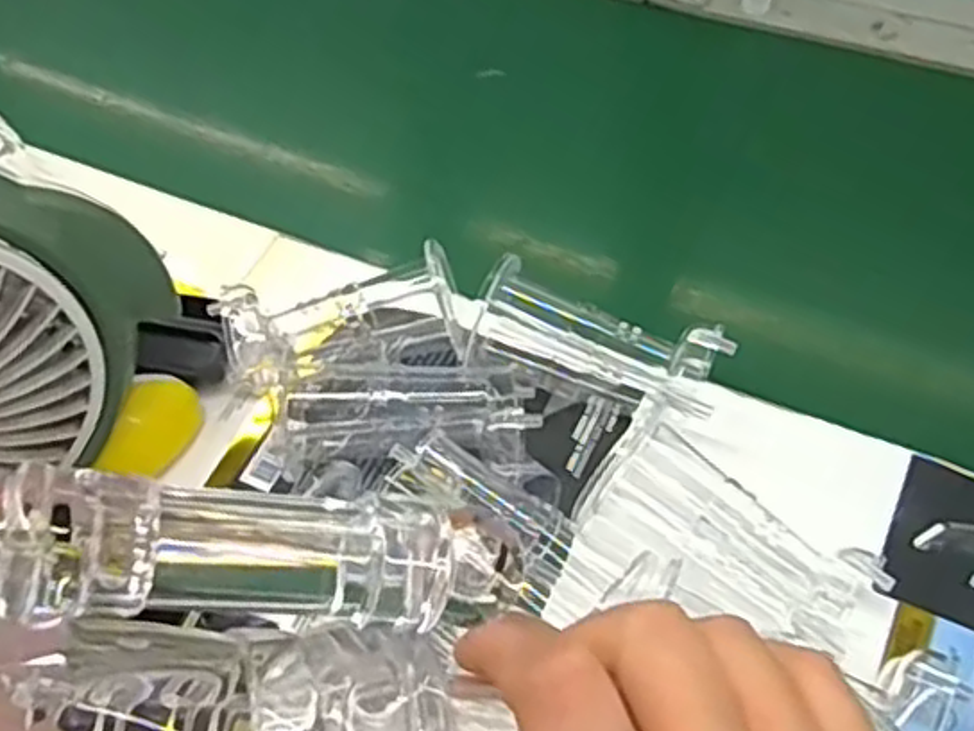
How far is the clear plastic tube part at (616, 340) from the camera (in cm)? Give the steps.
Endpoints: (479, 297), (710, 376)
Real size ≈ 12.9 cm
Size in the image = √((710 - 479)² + (376 - 297)²) = 244 px
Focal length ≈ 1000 px
Depth = focal length · real size / size in the image = 1000 · 12.9 / 244 = 52.9 cm
